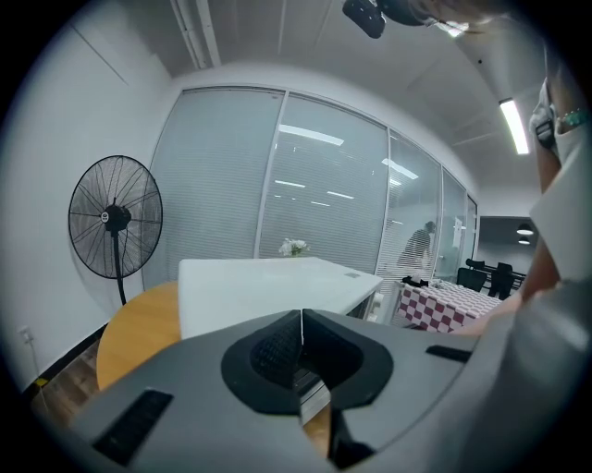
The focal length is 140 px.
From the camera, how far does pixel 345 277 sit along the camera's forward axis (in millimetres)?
308

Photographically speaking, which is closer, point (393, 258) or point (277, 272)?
point (277, 272)

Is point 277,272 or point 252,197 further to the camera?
point 252,197

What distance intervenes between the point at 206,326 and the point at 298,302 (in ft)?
0.338

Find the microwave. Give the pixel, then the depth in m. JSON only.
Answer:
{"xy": [268, 281], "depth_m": 0.218}

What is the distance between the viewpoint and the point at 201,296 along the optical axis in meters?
0.136

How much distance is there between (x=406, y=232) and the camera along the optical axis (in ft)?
3.994

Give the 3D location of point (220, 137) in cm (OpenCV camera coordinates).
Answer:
(-60.3, -79.5, 87.9)

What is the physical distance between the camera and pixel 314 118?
0.978 meters

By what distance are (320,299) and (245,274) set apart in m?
0.133

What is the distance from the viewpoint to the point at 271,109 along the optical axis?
917mm

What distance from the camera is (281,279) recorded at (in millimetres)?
237

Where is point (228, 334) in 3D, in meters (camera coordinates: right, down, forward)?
(-0.037, 0.054, 0.063)

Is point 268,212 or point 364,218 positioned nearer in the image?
point 268,212

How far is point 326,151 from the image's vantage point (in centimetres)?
101.7

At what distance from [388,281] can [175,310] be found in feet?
5.309

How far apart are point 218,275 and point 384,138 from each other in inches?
67.66

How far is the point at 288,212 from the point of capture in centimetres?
101.1
